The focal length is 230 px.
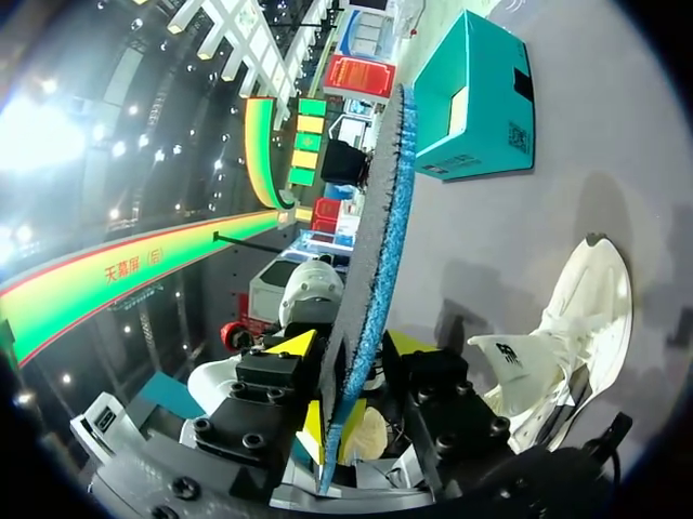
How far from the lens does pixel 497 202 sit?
0.36 metres

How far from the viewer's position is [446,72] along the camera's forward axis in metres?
0.44

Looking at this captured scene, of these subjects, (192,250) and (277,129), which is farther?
(277,129)

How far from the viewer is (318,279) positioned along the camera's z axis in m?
0.30

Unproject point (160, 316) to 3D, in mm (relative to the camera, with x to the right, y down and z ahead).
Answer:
(-5130, 1826, 4398)

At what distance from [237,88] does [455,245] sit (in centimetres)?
784.8

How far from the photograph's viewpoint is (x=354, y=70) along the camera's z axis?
5.70m

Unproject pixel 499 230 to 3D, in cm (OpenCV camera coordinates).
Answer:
(25.9, -3.1, 34.2)

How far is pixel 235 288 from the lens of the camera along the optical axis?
7.17m

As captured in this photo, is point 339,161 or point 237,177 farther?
point 237,177

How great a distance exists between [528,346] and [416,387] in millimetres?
111

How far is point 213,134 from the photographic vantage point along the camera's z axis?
515.5 centimetres

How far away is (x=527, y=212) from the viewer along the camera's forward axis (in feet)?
0.90

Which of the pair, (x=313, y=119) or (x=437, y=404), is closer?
(x=437, y=404)

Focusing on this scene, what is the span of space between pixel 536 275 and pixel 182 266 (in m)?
7.12

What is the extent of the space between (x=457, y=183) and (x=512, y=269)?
308mm

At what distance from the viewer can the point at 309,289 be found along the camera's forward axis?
268mm

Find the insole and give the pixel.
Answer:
[379, 216]
